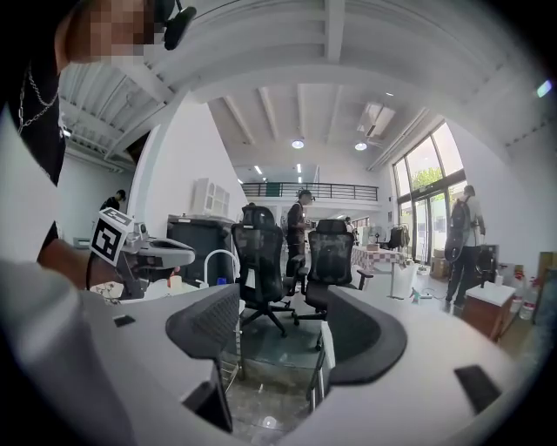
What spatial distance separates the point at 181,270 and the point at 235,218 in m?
3.195

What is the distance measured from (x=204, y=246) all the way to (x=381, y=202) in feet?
24.668

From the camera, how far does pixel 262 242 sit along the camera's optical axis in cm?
101.4

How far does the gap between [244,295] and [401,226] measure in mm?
6434

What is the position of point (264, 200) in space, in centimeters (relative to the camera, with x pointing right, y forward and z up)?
(-86.4, 682.4, 107.6)

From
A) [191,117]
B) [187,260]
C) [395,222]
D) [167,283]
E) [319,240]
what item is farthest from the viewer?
[395,222]

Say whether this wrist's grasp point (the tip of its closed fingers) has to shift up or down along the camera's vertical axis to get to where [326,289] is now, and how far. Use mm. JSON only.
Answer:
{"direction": "down", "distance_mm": 598}

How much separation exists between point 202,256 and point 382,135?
737.9 centimetres

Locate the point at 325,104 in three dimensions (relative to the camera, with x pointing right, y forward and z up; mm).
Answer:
(1880, 4230, 4823)

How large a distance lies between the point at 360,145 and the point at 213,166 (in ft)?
19.435

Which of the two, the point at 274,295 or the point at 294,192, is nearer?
the point at 274,295

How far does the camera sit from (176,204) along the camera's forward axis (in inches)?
71.80

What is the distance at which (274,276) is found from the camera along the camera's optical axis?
1.036 m

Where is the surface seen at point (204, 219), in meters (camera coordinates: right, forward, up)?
(-0.671, 1.058, 0.019)

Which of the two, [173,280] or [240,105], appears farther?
[240,105]

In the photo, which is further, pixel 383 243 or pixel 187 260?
pixel 383 243

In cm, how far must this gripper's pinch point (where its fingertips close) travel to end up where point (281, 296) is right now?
109.9

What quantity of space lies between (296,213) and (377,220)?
6161mm

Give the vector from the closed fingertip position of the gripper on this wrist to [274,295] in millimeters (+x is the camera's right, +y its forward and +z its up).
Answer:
(-43, 896, -565)

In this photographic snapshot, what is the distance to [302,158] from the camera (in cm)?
680.1

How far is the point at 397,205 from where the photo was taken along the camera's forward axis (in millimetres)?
4731

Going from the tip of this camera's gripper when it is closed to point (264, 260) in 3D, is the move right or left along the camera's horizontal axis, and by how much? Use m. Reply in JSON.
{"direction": "left", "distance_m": 0.127}

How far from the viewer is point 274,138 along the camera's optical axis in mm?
6556

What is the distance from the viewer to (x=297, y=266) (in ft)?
4.027

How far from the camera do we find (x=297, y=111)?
491.6 cm

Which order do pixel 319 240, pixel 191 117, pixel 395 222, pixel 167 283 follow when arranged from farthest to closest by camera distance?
pixel 395 222 → pixel 191 117 → pixel 319 240 → pixel 167 283

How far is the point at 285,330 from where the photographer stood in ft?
3.266
